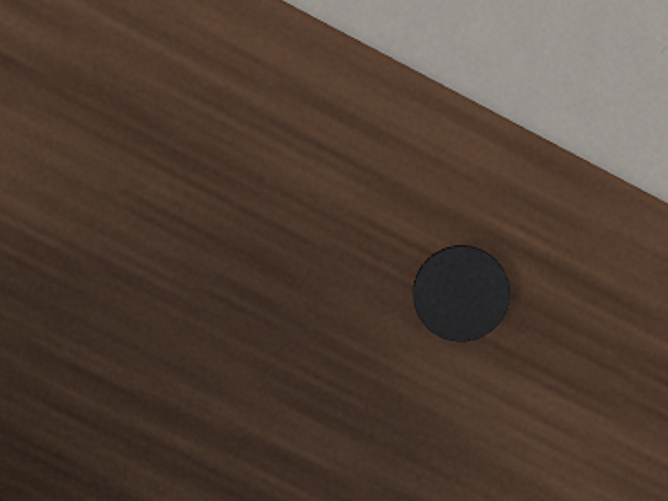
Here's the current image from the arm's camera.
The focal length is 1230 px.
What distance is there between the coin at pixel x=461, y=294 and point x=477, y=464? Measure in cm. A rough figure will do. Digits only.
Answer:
5
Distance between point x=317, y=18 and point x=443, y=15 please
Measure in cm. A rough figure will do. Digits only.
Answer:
3
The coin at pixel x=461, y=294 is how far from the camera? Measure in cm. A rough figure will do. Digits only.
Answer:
32
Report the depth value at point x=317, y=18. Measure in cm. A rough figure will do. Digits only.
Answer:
31
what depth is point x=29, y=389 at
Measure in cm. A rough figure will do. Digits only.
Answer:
33
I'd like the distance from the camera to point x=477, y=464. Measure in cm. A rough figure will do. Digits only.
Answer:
32
